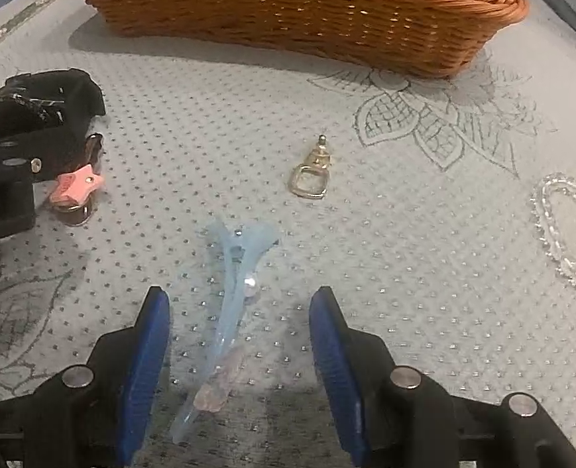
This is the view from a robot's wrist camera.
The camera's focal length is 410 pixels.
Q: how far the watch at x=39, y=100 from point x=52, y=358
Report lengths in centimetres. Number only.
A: 10.5
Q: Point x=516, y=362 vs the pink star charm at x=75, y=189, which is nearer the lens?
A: point x=516, y=362
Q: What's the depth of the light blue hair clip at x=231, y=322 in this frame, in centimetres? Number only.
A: 12.6
